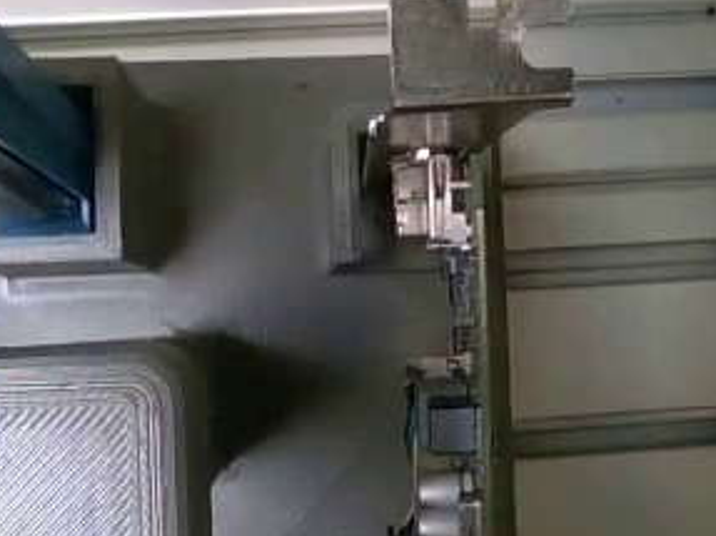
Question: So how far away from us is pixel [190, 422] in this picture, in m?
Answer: 0.084 meters

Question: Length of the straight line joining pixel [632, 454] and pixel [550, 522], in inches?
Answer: 1.0 inches

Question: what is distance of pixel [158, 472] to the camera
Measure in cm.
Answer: 8.0 centimeters

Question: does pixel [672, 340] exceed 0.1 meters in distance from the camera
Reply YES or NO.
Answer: YES

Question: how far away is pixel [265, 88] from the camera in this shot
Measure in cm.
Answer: 22.7 centimeters

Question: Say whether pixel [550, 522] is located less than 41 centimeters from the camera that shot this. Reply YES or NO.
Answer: YES

